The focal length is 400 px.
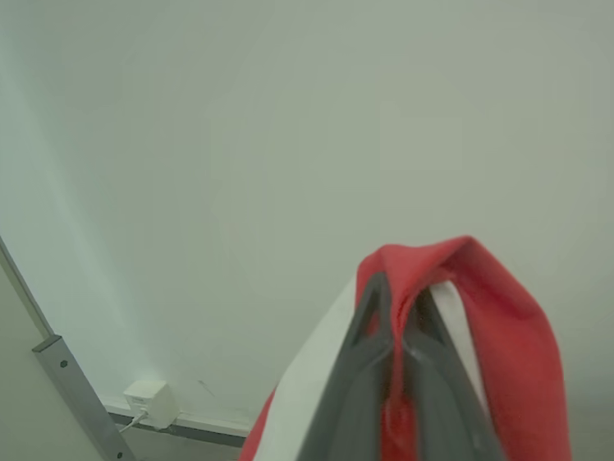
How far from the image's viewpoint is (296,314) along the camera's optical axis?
0.625 m

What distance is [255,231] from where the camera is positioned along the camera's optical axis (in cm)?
61.2

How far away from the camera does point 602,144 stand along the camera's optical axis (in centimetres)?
38.1

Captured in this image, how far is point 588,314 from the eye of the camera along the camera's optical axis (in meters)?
0.428

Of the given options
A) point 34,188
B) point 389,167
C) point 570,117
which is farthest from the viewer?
point 34,188

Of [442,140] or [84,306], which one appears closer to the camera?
[442,140]

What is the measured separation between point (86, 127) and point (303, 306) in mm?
434

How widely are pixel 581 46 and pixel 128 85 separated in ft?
1.903

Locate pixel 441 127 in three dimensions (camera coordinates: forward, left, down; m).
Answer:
(0.454, -0.154, -0.119)

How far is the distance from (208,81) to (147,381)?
603 millimetres

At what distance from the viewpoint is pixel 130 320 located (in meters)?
0.798

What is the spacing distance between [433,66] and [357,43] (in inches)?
3.59

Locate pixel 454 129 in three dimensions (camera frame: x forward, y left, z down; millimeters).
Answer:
(448, -168, -117)

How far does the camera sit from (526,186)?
427 millimetres

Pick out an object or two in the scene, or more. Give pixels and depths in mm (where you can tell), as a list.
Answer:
- metal frame post (84, 412)
- white wall (429, 83): 448 mm

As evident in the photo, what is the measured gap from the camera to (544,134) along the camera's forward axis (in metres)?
0.405

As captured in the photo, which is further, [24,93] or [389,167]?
[24,93]

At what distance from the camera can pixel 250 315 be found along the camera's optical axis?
66.7cm
